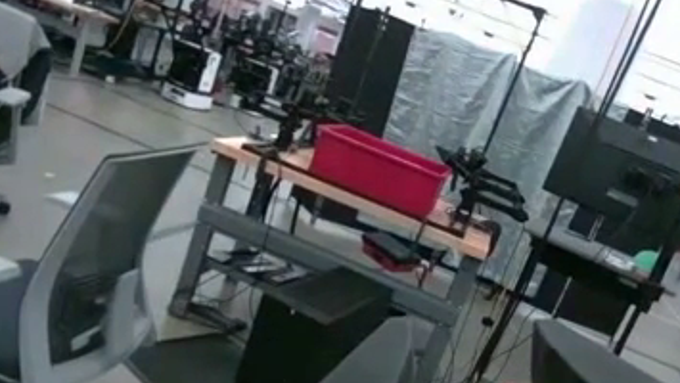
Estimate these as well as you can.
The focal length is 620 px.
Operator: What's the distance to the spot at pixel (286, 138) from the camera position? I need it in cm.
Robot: 285.6 cm.
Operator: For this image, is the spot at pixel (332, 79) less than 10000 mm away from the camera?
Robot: Yes.
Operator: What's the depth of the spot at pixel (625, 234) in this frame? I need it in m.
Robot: 2.363 m.
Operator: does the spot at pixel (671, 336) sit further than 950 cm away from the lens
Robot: No.
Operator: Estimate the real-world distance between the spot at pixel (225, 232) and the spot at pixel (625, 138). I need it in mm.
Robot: 1731 mm.
